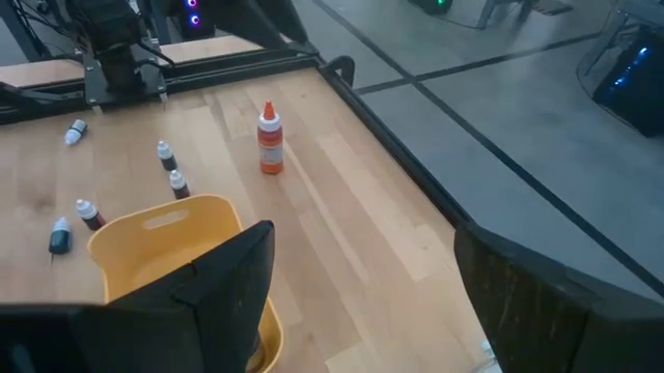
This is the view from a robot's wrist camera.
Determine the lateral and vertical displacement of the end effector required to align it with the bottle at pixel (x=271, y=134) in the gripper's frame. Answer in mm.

Left by 94 mm; down by 38 mm

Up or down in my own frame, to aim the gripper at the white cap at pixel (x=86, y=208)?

Down

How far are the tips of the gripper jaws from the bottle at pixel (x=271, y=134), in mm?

373 mm

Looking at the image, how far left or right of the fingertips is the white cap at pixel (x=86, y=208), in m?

Left by 0.305 m

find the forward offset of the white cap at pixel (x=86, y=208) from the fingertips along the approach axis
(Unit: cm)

27.0 cm

